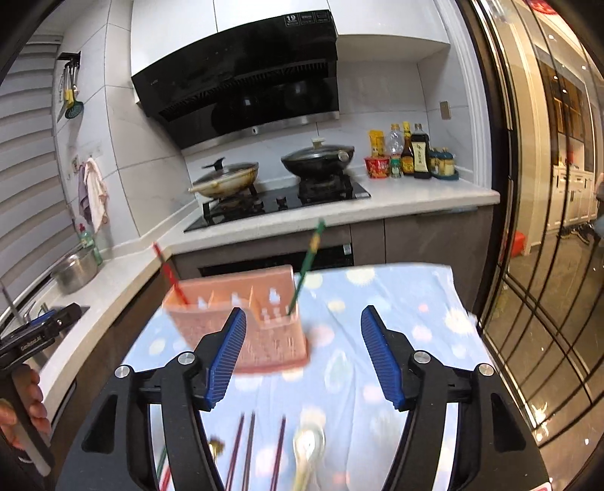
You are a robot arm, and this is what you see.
What's the length of the vector from pixel (x=176, y=176) to pixel (x=326, y=416) (centimetres)? Number only.
Answer:
129.0
Give the depth of pixel (x=191, y=413) relative to the camera. Answer in centimetres. Number only.
Answer:
5.0
How far away does pixel (x=392, y=289) sit from the point where this was shot (centimetres)? Number only.
Answer:
44.8
